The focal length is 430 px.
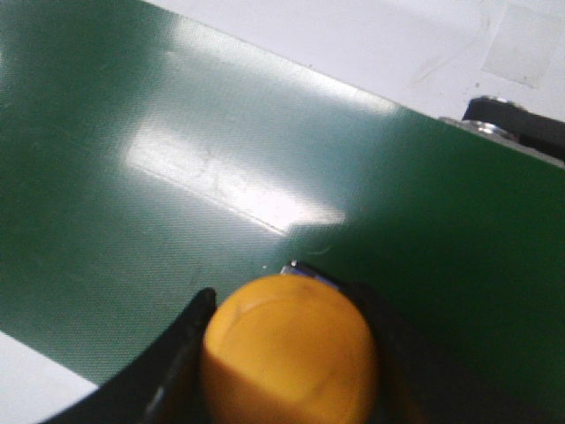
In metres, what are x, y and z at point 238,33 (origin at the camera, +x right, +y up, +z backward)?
(-0.024, 0.098, -0.254)

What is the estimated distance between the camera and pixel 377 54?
0.242 m

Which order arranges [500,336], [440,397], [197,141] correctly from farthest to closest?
[197,141] > [500,336] > [440,397]

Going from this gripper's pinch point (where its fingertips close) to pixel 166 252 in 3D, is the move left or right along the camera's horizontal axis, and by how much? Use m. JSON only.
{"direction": "left", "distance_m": 0.048}

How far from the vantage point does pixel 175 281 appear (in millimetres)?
171

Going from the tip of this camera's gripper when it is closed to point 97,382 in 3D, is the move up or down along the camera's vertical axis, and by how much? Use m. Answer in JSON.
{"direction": "down", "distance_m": 0.038}

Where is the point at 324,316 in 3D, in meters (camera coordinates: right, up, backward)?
(0.009, -0.023, -0.086)

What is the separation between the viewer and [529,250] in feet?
0.509

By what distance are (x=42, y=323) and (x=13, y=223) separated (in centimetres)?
4.3

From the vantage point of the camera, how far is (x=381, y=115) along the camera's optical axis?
0.546 feet

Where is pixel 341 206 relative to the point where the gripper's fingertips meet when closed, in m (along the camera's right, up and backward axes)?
(0.020, 0.030, -0.049)

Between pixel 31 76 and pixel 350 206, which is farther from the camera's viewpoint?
pixel 31 76

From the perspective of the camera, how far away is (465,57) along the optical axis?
0.235m

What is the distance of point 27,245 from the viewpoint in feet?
0.590

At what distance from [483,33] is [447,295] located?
156mm

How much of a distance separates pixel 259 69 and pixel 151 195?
0.067m

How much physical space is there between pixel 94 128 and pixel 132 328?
0.271 ft

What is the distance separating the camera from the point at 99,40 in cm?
18.5

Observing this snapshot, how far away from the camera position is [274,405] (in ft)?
0.261

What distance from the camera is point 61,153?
0.182 m

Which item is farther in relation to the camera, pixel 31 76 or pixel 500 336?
pixel 31 76

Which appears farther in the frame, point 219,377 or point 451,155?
point 451,155

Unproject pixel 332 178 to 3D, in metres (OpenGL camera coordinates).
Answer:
(0.020, 0.009, -0.167)

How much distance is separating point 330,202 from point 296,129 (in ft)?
0.104

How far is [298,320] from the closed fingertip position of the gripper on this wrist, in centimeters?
3.3

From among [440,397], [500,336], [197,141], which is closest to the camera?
[440,397]
